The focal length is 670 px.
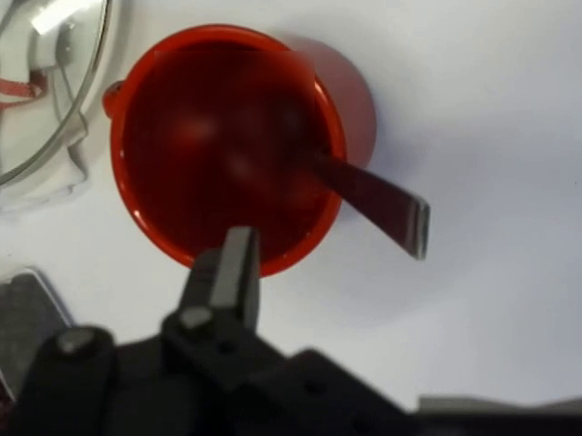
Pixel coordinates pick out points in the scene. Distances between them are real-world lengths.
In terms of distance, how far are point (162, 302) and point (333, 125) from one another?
18.5cm

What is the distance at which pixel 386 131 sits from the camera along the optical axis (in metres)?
0.293

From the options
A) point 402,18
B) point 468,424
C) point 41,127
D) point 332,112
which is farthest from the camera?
point 41,127

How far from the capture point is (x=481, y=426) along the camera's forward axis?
0.092m

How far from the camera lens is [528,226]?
28.2cm

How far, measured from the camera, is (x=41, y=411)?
0.095 metres

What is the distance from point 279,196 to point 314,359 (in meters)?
0.197

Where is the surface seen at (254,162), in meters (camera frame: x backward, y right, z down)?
(-0.297, -0.016, -0.025)

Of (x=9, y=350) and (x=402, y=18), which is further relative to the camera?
(x=9, y=350)

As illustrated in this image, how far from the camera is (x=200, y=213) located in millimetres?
279

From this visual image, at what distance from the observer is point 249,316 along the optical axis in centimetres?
12.9

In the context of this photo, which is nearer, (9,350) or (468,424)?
(468,424)

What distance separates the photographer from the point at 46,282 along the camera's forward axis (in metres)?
0.388

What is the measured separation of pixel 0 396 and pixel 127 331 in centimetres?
7.0

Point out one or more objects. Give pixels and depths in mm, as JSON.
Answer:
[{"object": "spoon", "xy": [376, 202], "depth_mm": 184}]

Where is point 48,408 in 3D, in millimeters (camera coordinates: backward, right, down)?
(-96, -34, 26)

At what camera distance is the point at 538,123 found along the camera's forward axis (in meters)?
0.269
